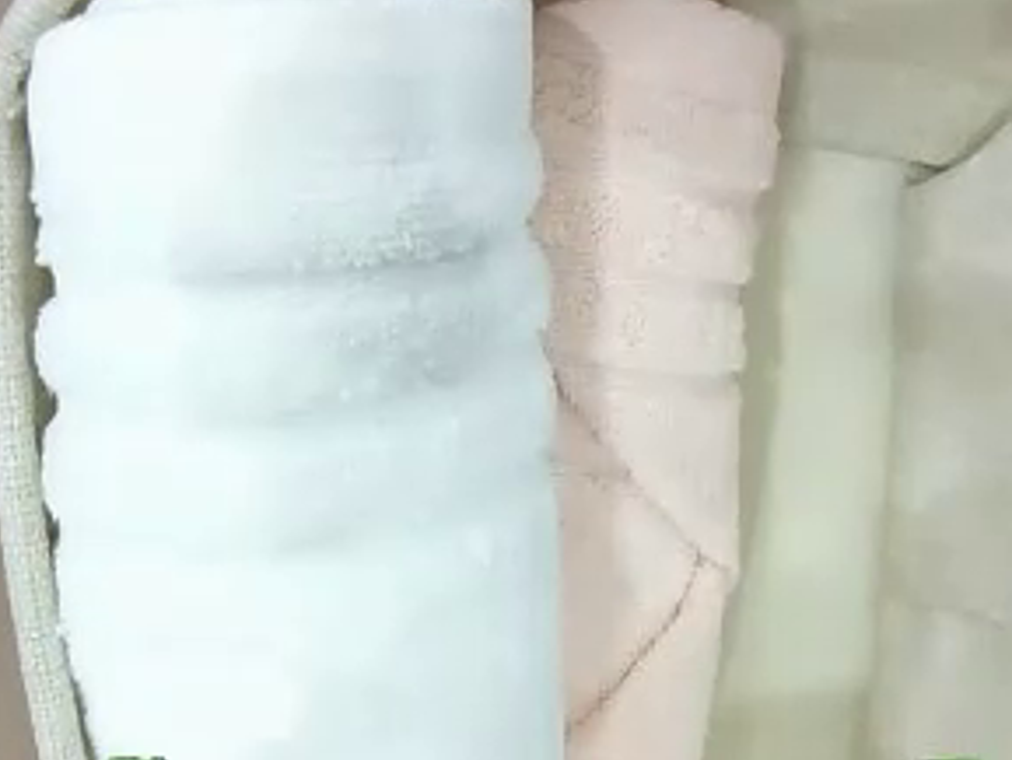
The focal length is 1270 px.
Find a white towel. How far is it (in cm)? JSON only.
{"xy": [288, 169], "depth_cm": 15.7}
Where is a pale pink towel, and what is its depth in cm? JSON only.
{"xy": [653, 82], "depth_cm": 21.3}
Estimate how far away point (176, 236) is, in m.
0.16
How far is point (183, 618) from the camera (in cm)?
17.8
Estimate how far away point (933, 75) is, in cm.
28.1
